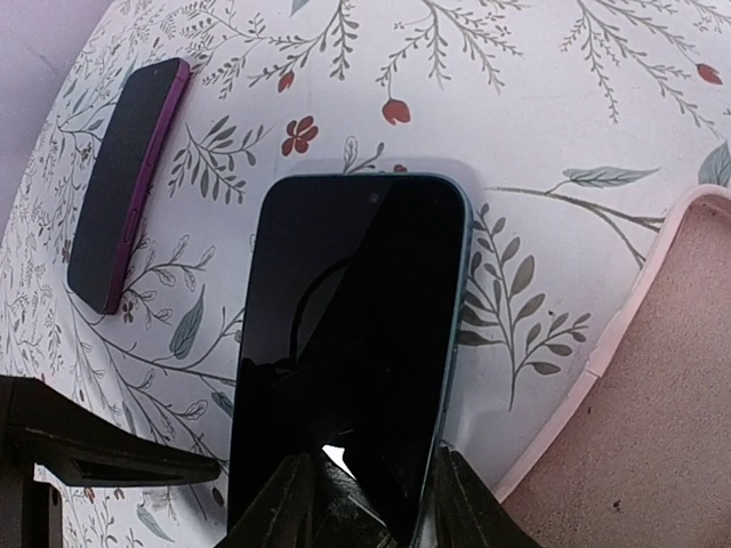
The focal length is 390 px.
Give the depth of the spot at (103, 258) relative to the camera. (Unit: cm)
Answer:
17.7 centimetres
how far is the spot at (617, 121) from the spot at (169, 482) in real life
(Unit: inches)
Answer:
8.0 inches
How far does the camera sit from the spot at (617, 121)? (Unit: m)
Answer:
0.094 metres
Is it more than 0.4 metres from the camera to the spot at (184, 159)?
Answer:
No
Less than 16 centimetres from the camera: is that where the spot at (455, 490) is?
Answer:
Yes
